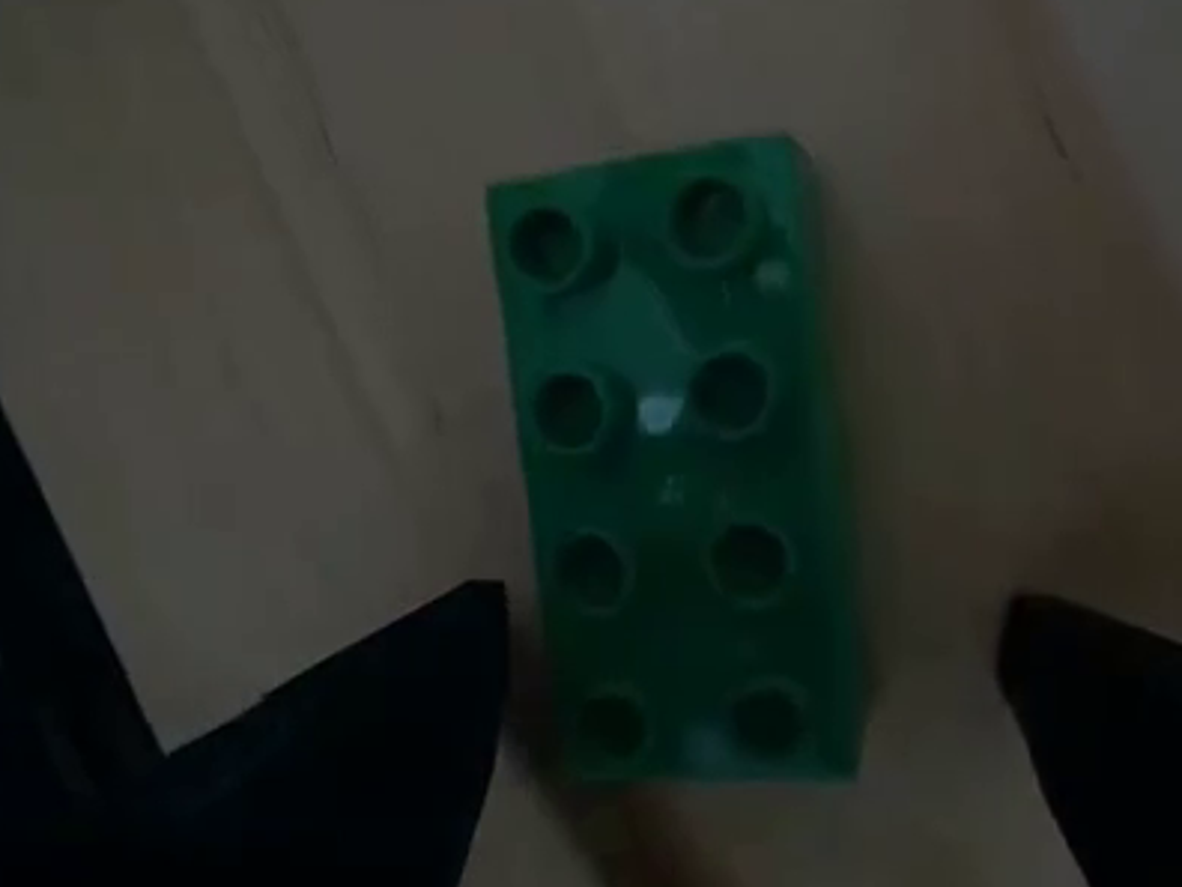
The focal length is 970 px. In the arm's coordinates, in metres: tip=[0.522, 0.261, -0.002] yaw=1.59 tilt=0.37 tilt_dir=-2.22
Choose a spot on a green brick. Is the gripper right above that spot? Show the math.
Green brick: at (679, 479)
Spot straight below the gripper: (773, 616)
Offset right in the image: about -0.006 m
Offset up in the image: about 0.017 m
Image right, in the arm's axes = (cos(yaw), sin(yaw)) = (cos(1.59), sin(1.59)) = (-0.019, 1.000)
Image up, in the arm's axes = (-sin(yaw), cos(yaw)) = (-1.000, -0.019)
Move = offset right * image right + offset up * image up = -0.006 * (-0.019, 1.000) + 0.017 * (-1.000, -0.019) = (-0.017, -0.006) m
Goal = tip + move = (0.522, 0.261) + (-0.017, -0.006) = (0.505, 0.255) m
Distance to move = sqrt((-0.017)^2 + (-0.006)^2) = 0.018 m
Lined up (within 0.02 m)? 0.018 < 0.02, so yes
